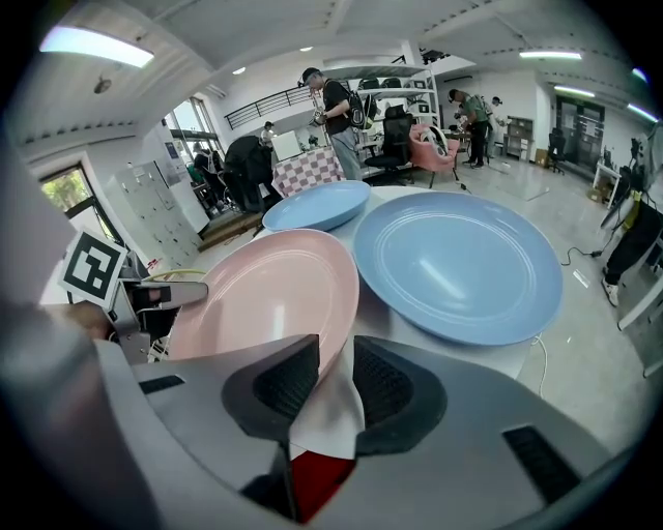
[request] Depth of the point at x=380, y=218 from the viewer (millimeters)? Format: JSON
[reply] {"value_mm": 230}
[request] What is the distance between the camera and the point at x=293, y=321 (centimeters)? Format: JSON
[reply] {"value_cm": 14.5}
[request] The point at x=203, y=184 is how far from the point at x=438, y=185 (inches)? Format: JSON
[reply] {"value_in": 186.6}
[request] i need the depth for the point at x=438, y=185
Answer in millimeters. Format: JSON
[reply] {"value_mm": 1772}
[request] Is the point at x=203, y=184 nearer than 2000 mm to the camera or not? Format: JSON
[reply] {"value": false}
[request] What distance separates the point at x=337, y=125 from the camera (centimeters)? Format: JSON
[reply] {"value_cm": 128.8}
